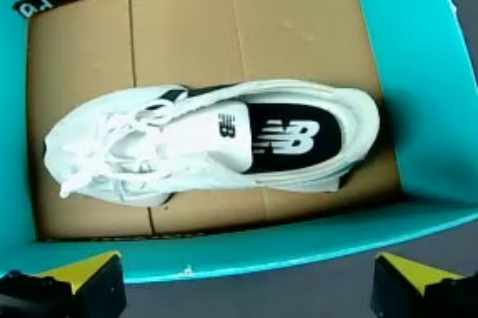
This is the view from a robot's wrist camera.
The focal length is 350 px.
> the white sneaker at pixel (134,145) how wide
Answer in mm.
The white sneaker at pixel (134,145): about 73 millimeters.
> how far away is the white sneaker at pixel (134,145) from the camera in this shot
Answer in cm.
It's about 25.7 centimeters away.
